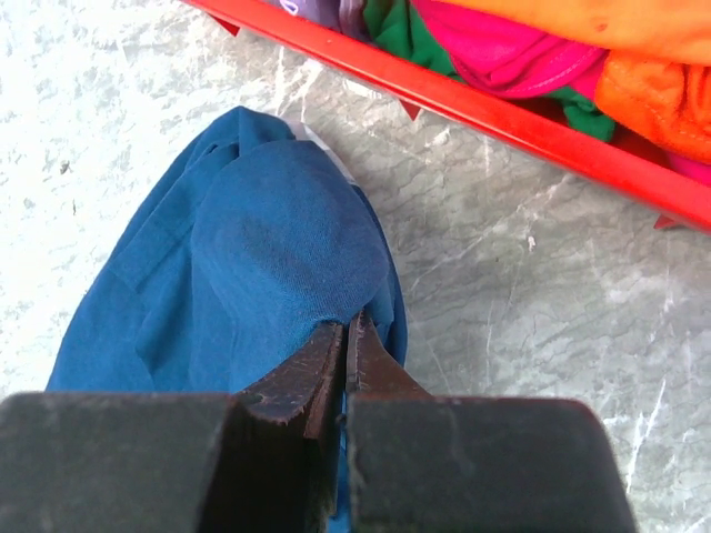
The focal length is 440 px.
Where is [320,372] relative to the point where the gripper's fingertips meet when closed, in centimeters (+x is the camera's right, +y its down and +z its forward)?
(-0.4, 0.4, -6.0)

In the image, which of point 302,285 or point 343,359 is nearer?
point 343,359

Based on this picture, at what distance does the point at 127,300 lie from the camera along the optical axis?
30.4 cm

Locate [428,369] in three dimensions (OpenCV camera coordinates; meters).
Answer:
(0.039, 0.064, 0.267)

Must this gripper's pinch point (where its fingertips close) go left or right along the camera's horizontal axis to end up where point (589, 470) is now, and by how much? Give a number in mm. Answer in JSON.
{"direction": "right", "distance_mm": 21}

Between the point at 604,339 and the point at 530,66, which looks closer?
the point at 530,66

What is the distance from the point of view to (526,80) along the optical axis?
8.10 inches

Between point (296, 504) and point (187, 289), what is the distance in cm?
24.9

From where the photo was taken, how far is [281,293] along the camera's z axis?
14.9 centimetres

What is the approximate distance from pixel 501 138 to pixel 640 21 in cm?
6.5

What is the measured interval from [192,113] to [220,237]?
19.2 cm

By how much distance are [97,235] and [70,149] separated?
79 mm

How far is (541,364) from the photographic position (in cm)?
24.9

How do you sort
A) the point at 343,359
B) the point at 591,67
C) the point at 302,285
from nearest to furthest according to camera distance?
the point at 343,359 < the point at 302,285 < the point at 591,67

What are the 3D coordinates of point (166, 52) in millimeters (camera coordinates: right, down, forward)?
(-151, -161, 330)

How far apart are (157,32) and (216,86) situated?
0.073 meters

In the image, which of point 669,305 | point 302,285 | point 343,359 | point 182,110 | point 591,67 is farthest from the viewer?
point 182,110

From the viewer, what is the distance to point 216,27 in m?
0.317

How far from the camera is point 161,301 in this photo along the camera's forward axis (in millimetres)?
287

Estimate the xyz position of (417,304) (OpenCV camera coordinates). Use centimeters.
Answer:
(3.2, 2.5, 27.0)

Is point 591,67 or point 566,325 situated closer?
point 591,67

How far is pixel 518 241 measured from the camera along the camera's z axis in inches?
9.99

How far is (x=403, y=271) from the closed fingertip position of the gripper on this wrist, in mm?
128

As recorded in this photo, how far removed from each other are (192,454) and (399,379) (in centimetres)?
5.8

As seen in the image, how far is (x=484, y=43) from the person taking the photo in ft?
0.636

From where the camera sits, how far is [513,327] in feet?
0.832

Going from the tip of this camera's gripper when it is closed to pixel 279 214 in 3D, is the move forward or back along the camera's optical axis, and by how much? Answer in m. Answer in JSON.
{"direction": "forward", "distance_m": 0.022}
